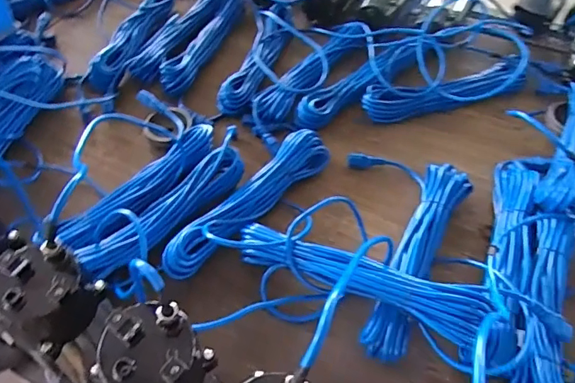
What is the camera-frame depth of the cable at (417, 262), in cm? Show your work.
Opposite edges: (453, 167), (377, 359)
Actual size parallel to the image plane ≈ 30.3 cm
Apparent size = √((453 − 377)² + (359 − 167)²) = 206 px
Focal length ≈ 460 px
Distance from the camera = focal length × actual size ÷ apparent size = 460 × 30.3 ÷ 206 = 67.7 cm
